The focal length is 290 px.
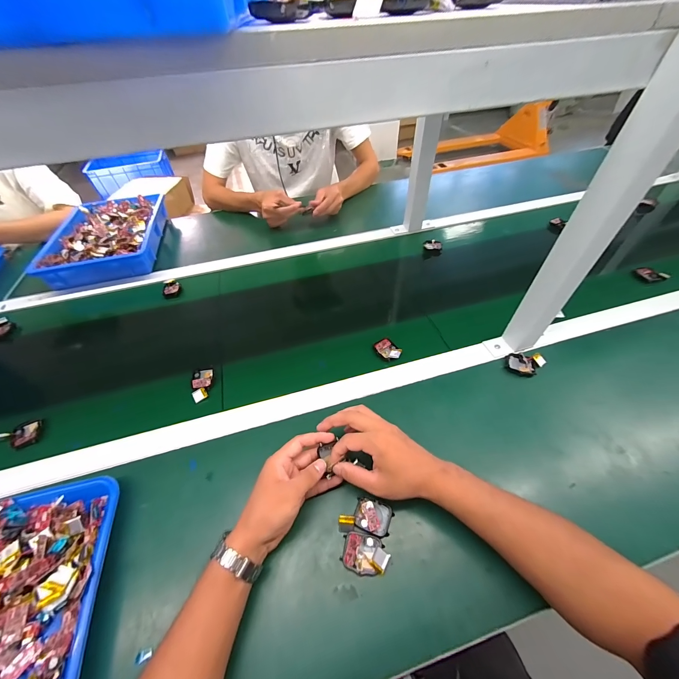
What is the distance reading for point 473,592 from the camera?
323mm

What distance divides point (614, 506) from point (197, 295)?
2.664 feet

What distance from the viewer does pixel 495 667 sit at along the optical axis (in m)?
0.426

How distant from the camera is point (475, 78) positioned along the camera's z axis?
0.779 feet

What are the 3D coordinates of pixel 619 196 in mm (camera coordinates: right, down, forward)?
(303, -155, 318)

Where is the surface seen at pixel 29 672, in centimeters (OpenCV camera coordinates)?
(-30.4, 32.6, 28.9)

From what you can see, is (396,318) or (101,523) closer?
(101,523)

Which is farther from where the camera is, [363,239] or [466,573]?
[363,239]

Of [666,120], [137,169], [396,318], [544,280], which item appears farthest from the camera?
[137,169]

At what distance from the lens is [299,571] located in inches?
13.28

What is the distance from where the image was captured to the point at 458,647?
30.0 cm

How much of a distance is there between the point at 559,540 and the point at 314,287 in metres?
0.982

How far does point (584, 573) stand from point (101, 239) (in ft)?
3.319

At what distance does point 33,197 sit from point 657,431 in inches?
56.66

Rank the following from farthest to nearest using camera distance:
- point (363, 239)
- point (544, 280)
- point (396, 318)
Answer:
point (396, 318) > point (363, 239) > point (544, 280)

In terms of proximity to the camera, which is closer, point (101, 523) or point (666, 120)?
point (666, 120)

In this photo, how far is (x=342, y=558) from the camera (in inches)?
13.30

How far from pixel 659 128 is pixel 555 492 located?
407 millimetres

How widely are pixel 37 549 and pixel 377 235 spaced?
82.9 cm

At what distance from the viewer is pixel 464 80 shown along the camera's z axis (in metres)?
0.239

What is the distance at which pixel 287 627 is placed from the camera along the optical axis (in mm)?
306

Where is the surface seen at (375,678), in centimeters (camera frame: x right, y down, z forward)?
(3.5, 32.8, 28.5)

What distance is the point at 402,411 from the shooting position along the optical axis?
453 millimetres
